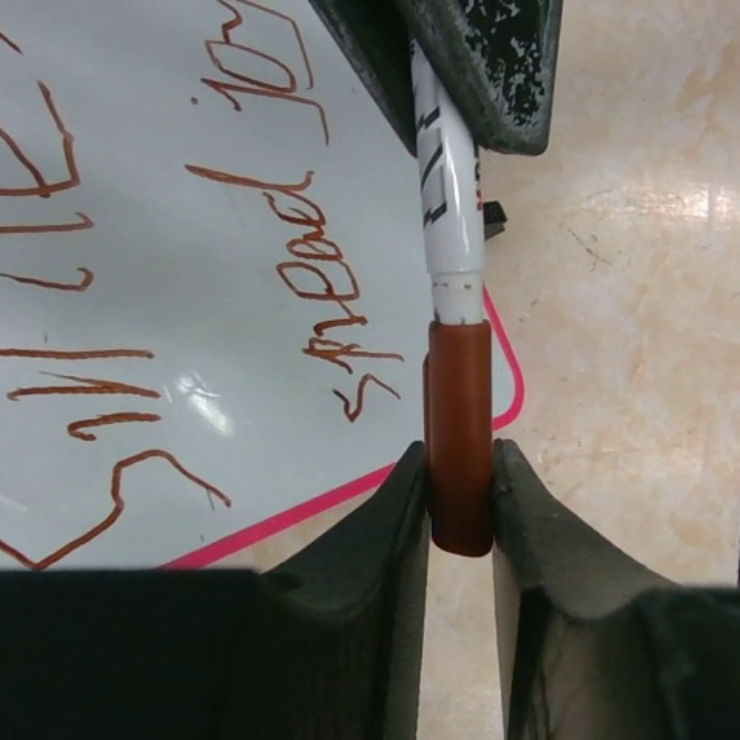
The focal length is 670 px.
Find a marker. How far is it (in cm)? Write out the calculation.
Location: (458, 363)
Endpoints: (447, 96), (464, 554)
Apparent size = sqrt((464 - 447)**2 + (554 - 96)**2) = 458 px
Real size ~ 7.8 cm
Depth = focal length * real size / apparent size = 670 * 7.8 / 458 = 11.4 cm
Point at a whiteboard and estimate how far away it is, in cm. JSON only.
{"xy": [113, 284], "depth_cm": 23.0}
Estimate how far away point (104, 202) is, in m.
0.237
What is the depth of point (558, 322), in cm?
38.1
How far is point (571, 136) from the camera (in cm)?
38.5
